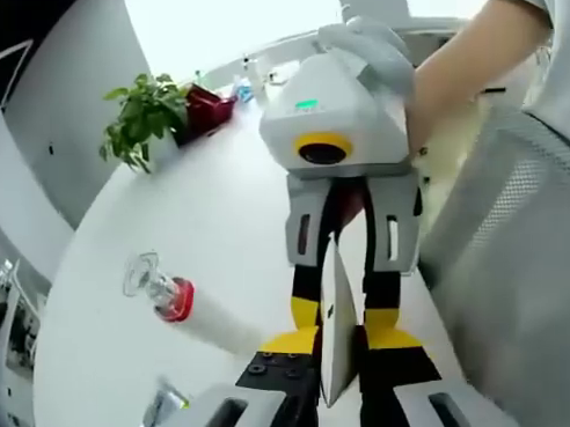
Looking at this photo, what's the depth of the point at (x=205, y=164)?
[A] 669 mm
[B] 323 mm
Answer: A
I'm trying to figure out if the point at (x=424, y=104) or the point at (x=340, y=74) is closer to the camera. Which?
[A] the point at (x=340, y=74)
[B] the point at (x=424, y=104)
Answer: A
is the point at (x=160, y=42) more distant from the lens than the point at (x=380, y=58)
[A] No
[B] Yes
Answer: B
